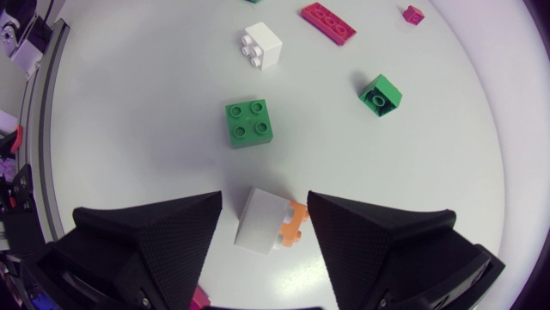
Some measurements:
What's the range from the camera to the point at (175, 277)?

Approximately 6.5 cm.

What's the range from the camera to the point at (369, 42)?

Approximately 20.1 cm.

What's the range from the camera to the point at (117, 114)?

Approximately 15.2 cm.

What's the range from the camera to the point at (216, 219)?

Approximately 11.5 cm.

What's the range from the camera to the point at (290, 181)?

Approximately 15.9 cm.

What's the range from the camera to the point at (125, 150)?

Approximately 14.7 cm.

